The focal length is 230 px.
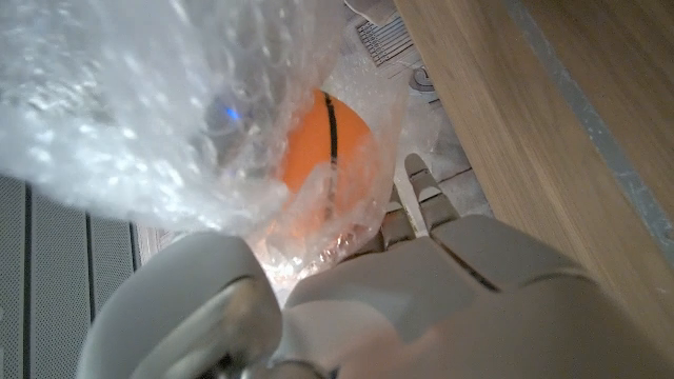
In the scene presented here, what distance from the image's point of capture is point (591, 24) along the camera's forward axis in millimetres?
187

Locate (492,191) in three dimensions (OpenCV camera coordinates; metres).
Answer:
(0.298, -0.008, 0.436)

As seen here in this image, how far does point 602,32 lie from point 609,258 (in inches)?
8.08

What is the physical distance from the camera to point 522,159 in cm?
32.2

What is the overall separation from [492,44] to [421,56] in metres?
0.25

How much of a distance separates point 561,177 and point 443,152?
0.26m

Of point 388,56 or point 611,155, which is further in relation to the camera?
point 388,56

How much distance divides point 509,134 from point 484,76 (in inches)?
3.31

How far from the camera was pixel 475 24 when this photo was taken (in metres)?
0.32

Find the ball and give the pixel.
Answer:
(321, 158)

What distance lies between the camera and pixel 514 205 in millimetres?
384

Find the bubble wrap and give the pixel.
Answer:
(138, 117)

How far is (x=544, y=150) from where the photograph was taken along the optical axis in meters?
0.28

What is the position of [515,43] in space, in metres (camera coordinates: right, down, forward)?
(0.208, -0.158, 0.266)

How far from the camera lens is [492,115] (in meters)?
0.35

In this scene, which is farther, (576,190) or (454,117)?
(454,117)

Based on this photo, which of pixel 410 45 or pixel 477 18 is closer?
pixel 477 18

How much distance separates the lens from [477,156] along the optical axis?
17.48 inches

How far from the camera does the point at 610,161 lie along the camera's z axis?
0.692 feet
